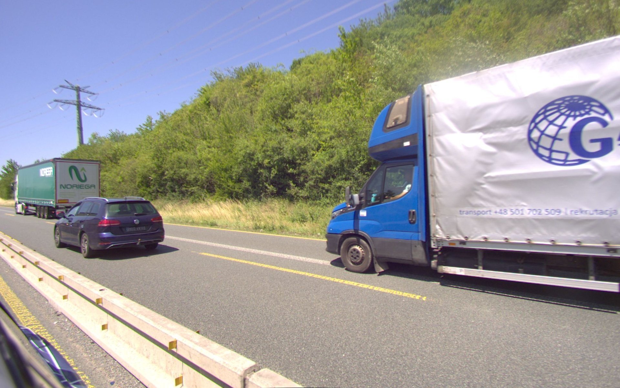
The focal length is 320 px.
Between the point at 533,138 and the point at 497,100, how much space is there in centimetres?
73

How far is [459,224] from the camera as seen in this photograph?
15.8ft

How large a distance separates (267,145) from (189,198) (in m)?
10.1

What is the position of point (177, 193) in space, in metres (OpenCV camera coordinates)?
(-9.86, 0.07, 24.78)

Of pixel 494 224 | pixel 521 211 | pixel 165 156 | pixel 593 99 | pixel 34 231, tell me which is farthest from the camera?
pixel 165 156

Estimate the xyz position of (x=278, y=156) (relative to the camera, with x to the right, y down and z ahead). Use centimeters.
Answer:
(-141, -188, 1702)

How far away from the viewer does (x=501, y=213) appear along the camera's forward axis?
178 inches

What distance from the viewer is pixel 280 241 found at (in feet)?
34.3

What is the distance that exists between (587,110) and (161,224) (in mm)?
6907

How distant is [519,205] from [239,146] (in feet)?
49.5

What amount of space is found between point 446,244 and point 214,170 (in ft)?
55.8

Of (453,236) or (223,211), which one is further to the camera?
(223,211)

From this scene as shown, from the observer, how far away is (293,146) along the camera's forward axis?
622 inches

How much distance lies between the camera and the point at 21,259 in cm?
620

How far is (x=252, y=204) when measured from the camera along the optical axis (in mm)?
18564

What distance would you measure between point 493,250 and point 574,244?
0.93 meters

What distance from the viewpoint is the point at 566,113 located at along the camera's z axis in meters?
3.88

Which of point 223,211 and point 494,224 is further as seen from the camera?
point 223,211

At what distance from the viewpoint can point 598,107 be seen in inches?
146

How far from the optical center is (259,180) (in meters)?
18.2

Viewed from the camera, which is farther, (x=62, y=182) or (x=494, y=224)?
(x=62, y=182)

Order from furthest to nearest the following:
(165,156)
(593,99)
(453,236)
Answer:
(165,156), (453,236), (593,99)

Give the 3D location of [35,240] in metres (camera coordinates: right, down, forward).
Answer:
(-9.77, 1.67, 11.66)
